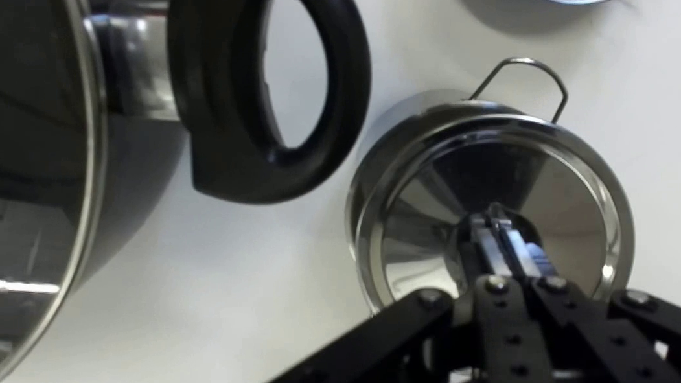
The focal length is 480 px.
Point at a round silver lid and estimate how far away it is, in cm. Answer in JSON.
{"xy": [507, 161], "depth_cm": 18.5}
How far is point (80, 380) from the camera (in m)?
0.297
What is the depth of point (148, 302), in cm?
28.0
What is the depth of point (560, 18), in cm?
23.3
